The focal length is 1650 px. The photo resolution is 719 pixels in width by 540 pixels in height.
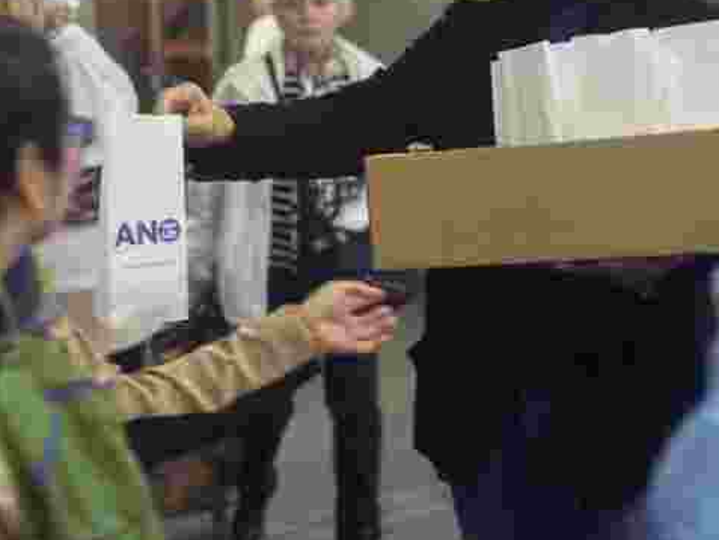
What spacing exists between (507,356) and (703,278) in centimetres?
36

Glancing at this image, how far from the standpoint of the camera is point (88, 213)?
445cm

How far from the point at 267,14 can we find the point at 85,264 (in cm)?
423

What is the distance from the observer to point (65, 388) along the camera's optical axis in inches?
67.9

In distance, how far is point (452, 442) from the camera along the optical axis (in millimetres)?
2922

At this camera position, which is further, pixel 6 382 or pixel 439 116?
pixel 439 116

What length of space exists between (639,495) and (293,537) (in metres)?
3.32

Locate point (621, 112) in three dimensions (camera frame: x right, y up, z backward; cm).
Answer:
(42, 25, -265)

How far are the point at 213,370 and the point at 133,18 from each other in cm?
955

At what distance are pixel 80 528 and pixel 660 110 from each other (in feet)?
4.39

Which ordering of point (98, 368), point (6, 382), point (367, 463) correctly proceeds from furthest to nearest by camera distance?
1. point (367, 463)
2. point (98, 368)
3. point (6, 382)

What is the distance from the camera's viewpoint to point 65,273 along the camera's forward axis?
448 cm

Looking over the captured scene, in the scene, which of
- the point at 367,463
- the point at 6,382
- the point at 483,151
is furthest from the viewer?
the point at 367,463

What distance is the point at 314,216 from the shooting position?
18.6 ft

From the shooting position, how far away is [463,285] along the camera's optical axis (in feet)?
9.62

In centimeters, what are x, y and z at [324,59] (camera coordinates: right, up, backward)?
(-13, 77, -597)

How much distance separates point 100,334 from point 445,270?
2.06 feet

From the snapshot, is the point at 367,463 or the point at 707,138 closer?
the point at 707,138

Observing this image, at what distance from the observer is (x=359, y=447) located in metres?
5.55

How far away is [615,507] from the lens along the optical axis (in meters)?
2.81

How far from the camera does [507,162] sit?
2646mm

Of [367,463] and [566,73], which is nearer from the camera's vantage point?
[566,73]

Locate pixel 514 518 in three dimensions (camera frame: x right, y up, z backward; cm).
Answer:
(27, -43, -292)
